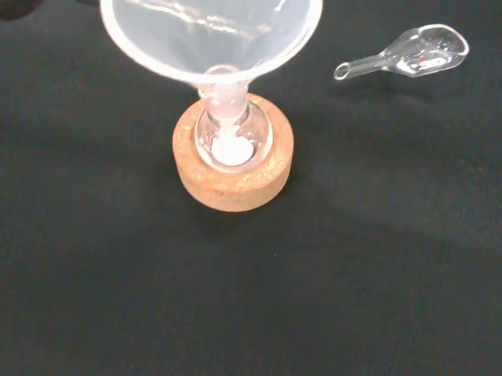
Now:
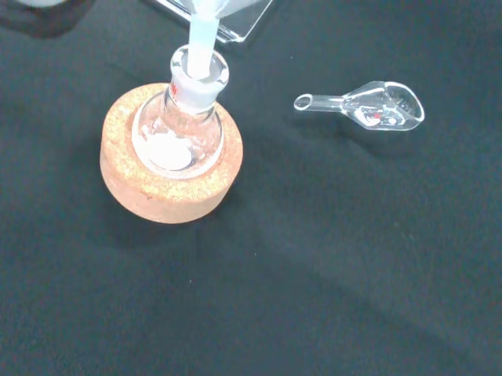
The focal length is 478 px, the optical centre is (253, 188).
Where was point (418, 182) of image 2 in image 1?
[477, 115]
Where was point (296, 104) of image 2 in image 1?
[335, 75]
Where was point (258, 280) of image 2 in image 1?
[334, 242]
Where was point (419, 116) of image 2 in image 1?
[462, 50]
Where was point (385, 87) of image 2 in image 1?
[419, 33]
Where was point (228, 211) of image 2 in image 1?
[294, 188]
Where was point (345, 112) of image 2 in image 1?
[386, 68]
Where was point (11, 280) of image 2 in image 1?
[134, 283]
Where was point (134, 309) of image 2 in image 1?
[233, 287]
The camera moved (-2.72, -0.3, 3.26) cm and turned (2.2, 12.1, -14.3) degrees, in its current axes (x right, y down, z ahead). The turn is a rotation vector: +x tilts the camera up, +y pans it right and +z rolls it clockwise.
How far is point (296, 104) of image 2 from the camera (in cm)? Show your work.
Match in image 1: (335, 75)
Lens distortion: small
Corrected for the turn = (335, 75) rotated by (-2.2, -12.1, 14.3) degrees = (256, 107)
Parallax in x = 256 − 296 = -40 px
Pixels from centre = 256 − 253 = 3 px
Depth = (focal length × move right − pixels from centre × move ahead) / parallax = (478 × (-2.72) − 3 × 3.26) / (-40) = (-1300.16 − 9.78) / (-40) = -1309.94 / (-40) = 32.7 cm
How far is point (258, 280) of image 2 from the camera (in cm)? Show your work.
Match in image 1: (334, 242)
Lens distortion: small
Corrected for the turn = (334, 242) rotated by (-2.2, -12.1, 14.3) degrees = (215, 266)
Parallax in x = 215 − 258 = -43 px
Pixels from centre = 215 − 253 = -38 px
Depth = (focal length × move right − pixels from centre × move ahead) / parallax = (478 × (-2.72) − (-38) × 3.26) / (-43) = (-1300.16 − (-123.88)) / (-43) = -1176.28 / (-43) = 27.4 cm
